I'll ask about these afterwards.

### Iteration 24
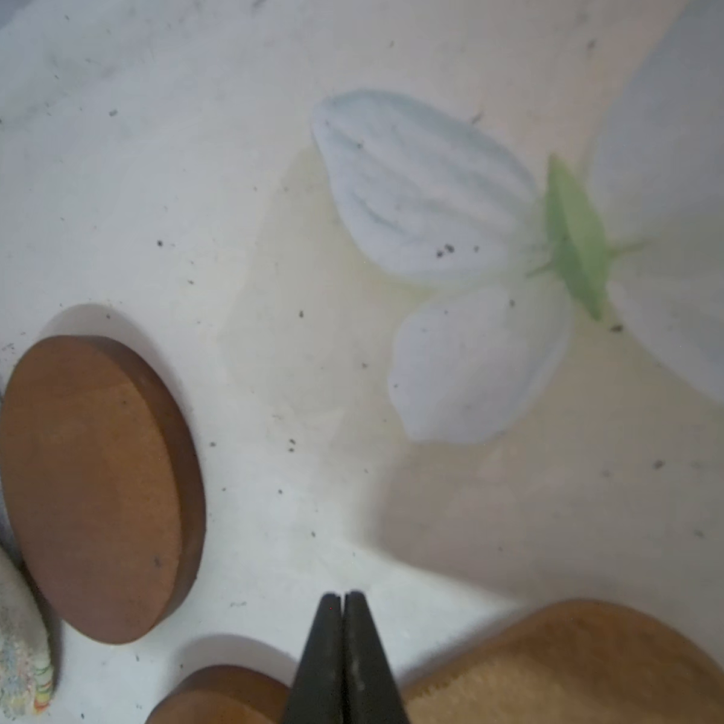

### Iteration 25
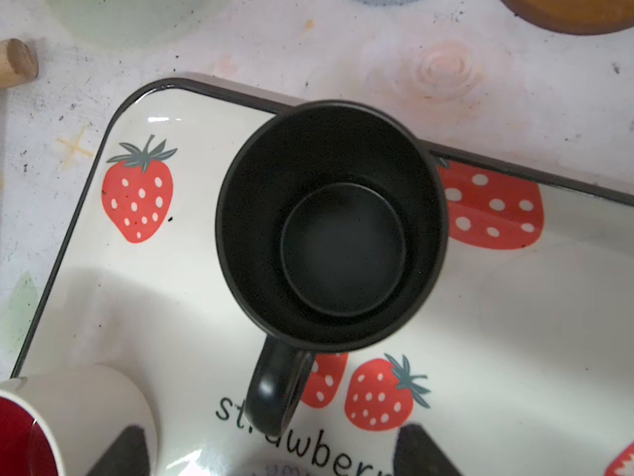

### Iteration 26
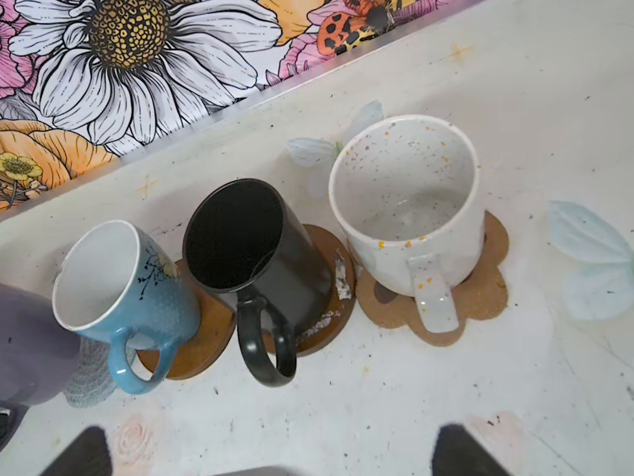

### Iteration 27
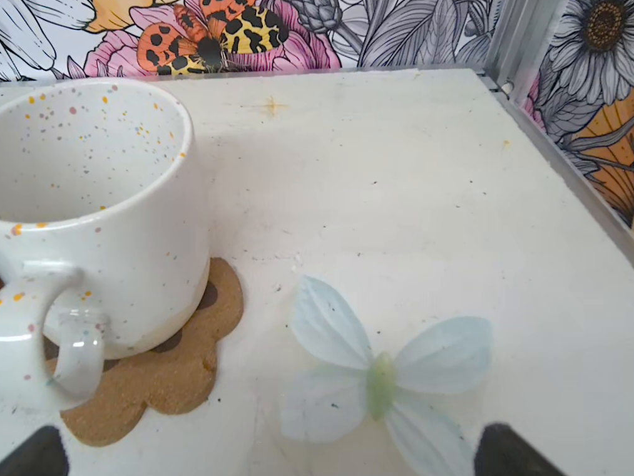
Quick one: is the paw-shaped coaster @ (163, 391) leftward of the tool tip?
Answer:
Yes
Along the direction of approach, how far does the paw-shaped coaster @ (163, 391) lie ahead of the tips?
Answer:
Around 0.076 meters to go.
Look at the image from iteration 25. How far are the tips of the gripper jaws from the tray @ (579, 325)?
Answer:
My estimate: 0.187 meters.
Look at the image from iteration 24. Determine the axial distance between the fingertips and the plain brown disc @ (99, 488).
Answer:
I'd say 0.053 meters.
